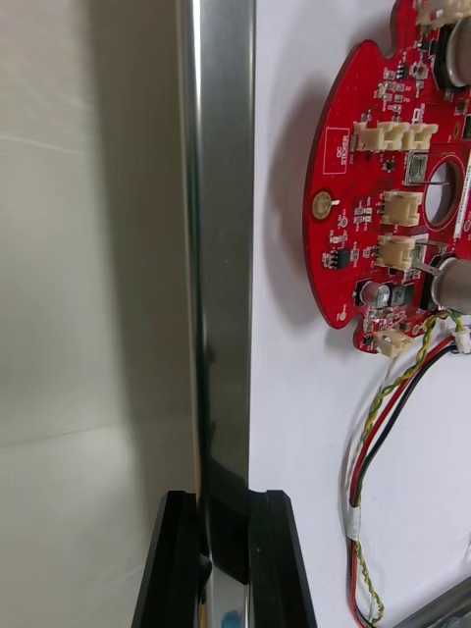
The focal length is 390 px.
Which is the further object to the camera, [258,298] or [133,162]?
[258,298]

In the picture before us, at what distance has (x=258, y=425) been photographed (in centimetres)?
13.3

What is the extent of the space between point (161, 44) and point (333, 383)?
0.376ft

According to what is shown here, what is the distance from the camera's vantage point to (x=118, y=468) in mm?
115

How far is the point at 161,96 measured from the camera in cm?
8.6

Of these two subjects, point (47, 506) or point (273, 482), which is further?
point (273, 482)

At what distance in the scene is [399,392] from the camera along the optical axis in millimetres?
159

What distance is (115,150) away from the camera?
0.086 m

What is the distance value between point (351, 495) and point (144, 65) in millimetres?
175

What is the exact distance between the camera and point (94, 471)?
0.366 ft

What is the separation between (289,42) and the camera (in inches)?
3.66

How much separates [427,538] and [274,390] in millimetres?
163

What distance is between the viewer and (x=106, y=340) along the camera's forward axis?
10.0cm

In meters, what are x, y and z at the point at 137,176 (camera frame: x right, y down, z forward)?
(-0.021, -0.032, 0.090)

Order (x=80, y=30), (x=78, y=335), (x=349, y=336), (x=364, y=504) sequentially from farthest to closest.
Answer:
(x=364, y=504), (x=349, y=336), (x=78, y=335), (x=80, y=30)

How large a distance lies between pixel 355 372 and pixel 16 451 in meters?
0.112

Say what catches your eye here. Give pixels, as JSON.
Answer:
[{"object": "circuit board", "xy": [384, 187]}, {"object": "loaded shiny rectangular metal tray", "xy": [221, 246]}]

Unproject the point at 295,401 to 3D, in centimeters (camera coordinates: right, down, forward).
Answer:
(2.4, 3.1, 13.6)
